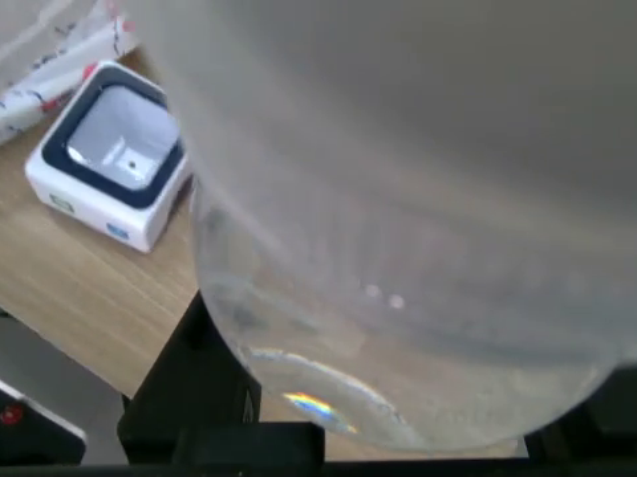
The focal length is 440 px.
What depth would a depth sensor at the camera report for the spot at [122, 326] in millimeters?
The spot at [122, 326] lies at roughly 344 mm from the camera.
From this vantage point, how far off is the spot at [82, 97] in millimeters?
As far as I can tell, the spot at [82, 97] is 323 mm from the camera.
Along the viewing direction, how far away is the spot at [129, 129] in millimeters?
From the lens, the spot at [129, 129] is about 328 mm away.
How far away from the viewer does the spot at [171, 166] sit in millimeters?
The image puts the spot at [171, 166] at a depth of 328 mm.
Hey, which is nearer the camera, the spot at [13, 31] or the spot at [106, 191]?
When the spot at [13, 31] and the spot at [106, 191] are compared by distance to the camera, the closer is the spot at [106, 191].
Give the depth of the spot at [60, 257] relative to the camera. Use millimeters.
The range from the camera to the spot at [60, 257] is 346 mm.
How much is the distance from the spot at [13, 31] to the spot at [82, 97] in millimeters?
A string stretched from the spot at [13, 31] to the spot at [82, 97] would measure 134 mm.
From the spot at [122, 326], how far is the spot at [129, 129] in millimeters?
A string stretched from the spot at [122, 326] to the spot at [129, 129] would measure 151 mm.
